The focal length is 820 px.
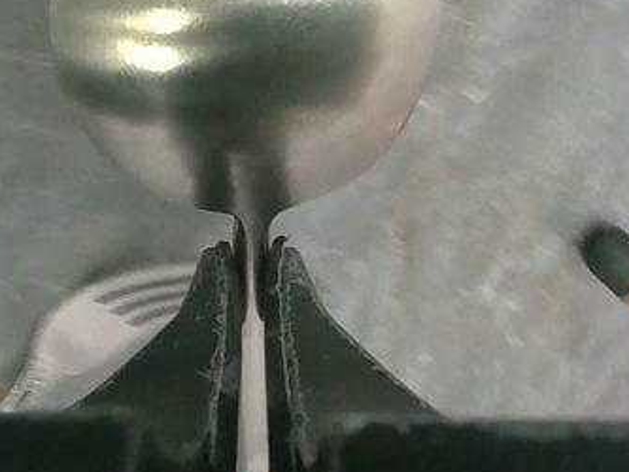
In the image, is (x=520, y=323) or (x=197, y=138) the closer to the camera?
(x=197, y=138)

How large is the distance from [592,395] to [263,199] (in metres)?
0.40

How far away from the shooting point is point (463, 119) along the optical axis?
0.737 ft

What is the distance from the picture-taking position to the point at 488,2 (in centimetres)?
19.8

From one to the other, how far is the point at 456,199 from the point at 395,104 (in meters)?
0.14

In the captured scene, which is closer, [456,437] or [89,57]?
[456,437]

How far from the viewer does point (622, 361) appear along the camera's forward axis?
0.46 meters

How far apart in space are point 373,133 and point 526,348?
27.4cm

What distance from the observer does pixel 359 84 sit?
101mm

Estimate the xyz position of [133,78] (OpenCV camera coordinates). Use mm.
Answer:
(-22, -19, 96)

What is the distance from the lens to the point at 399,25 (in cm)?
9.9

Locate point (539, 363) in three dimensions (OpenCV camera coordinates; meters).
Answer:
(0.101, 0.057, 0.383)

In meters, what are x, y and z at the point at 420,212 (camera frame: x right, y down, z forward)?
(0.031, -0.007, 0.243)

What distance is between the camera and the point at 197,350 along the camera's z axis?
96 mm

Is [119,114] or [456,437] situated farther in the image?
[119,114]

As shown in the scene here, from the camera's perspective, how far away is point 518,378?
1.247 ft

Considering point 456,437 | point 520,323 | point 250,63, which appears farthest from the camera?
point 520,323

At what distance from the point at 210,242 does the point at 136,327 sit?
2.9 cm

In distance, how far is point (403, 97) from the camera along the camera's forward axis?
0.11 meters

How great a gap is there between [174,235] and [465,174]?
9.5cm

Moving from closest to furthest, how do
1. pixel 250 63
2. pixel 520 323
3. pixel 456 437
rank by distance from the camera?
pixel 456 437 < pixel 250 63 < pixel 520 323

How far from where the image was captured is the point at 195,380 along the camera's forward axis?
0.284 ft
